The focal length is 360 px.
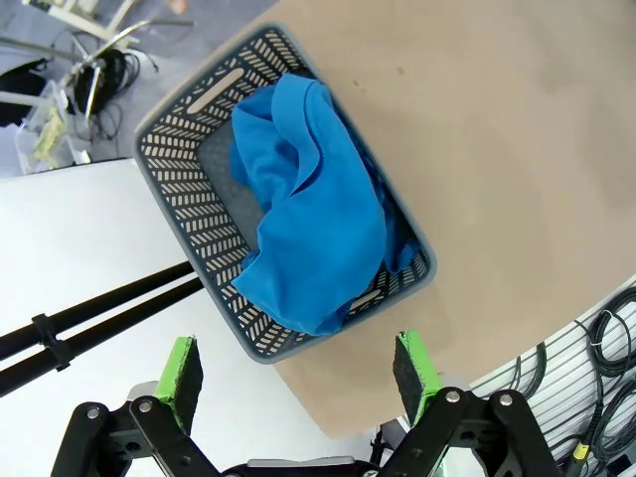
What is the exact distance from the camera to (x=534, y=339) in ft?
1.372

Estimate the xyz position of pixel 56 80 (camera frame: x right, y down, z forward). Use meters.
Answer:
(-1.615, -0.978, 1.648)

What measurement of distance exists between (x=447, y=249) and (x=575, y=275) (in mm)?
189

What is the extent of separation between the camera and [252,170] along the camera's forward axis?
1.219ft

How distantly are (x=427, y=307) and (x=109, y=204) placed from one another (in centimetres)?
114.1

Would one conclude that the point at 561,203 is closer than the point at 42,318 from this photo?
No

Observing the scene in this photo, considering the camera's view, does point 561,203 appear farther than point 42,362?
Yes

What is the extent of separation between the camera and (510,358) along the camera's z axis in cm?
43.0

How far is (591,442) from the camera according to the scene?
1.633 feet

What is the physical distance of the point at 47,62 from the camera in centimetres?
164.6

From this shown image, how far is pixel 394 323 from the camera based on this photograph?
1.516 feet

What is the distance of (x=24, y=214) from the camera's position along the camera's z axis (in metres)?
0.793

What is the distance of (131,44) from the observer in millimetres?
1474

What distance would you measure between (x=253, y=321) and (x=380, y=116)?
290mm

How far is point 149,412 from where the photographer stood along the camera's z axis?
86mm

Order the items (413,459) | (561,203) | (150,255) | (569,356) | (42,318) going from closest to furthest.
(413,459) → (42,318) → (561,203) → (569,356) → (150,255)

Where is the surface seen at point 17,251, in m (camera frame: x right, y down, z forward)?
(-0.759, 0.032, 0.683)

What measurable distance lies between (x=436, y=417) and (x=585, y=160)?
444 millimetres

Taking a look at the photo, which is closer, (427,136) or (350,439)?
(427,136)

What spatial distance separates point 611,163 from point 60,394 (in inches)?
37.06

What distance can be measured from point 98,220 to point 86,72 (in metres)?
1.101

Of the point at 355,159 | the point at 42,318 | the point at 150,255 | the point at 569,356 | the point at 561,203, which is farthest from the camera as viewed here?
the point at 150,255

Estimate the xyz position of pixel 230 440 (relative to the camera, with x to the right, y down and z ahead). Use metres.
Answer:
(-0.181, 0.417, 0.652)
